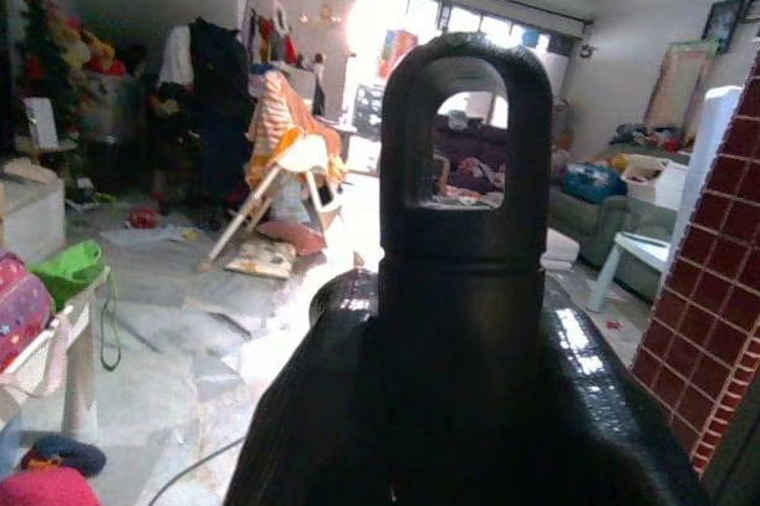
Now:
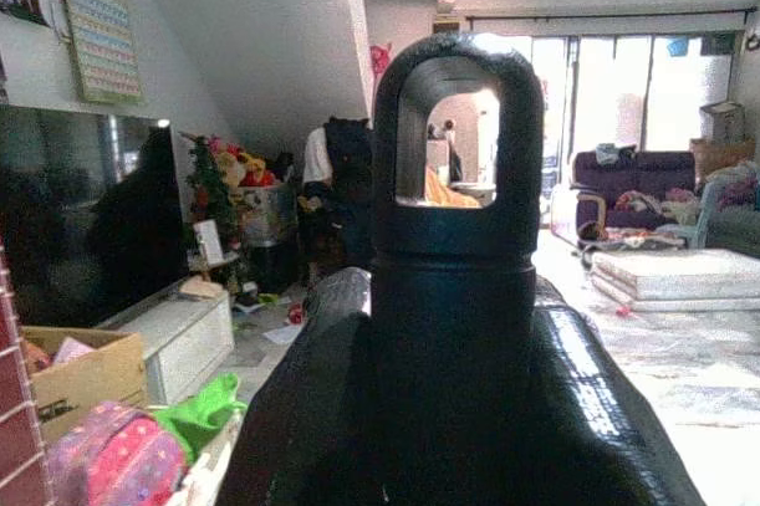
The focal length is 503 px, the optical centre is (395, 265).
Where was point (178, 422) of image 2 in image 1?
[42, 274]
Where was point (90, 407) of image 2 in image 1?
out of view
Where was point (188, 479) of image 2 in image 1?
[55, 322]
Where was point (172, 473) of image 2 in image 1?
[43, 312]
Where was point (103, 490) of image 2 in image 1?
out of view
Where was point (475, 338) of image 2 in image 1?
on the gripper
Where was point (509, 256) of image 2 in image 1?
on the gripper
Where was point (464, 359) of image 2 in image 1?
on the gripper
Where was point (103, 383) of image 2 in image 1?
out of view
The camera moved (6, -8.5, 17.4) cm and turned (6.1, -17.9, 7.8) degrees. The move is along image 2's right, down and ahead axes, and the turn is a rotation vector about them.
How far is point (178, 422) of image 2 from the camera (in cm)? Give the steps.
Match in image 1: (42, 274)
Lens distortion: small
Corrected for the turn = (42, 274) rotated by (-6.1, 17.9, -7.8) degrees = (244, 355)
Disparity in y = 355 - 422 = -67 px
Pixels from centre = 355 - 265 = 90 px
Depth = (focal length * move down - pixels from centre * move ahead) / disparity = (503 * (-8.5) - 90 * 17.4) / (-67) = (-4275.5 - 1566) / (-67) = -5841.5 / (-67) = 87.2 cm
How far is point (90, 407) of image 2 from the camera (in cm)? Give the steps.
Match in image 1: out of view, so can't triangulate
Depth by eye ≈ 78.4 cm
